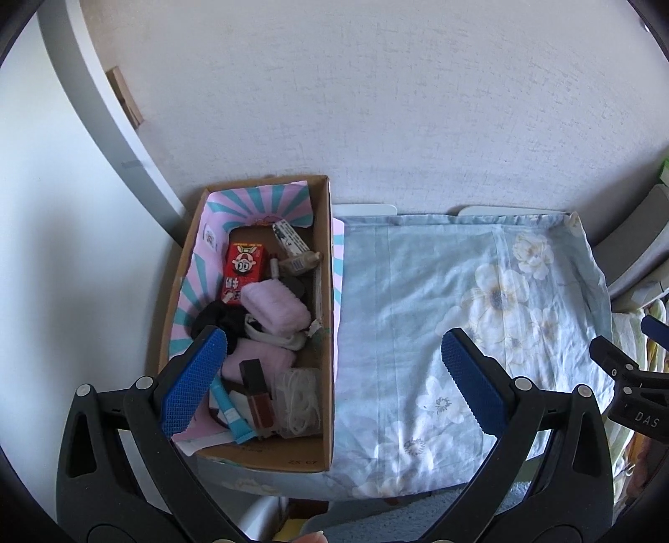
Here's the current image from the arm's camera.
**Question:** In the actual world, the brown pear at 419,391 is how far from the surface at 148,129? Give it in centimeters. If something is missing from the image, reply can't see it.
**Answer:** can't see it

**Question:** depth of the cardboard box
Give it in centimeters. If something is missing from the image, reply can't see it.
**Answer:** 23.9 cm.

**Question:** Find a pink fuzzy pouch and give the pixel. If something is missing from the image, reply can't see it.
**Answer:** 276,305

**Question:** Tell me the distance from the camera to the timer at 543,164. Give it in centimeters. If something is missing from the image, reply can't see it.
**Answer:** can't see it

